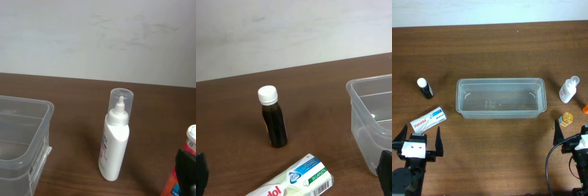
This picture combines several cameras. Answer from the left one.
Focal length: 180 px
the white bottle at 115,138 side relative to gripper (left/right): right
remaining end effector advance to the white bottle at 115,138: 118 mm
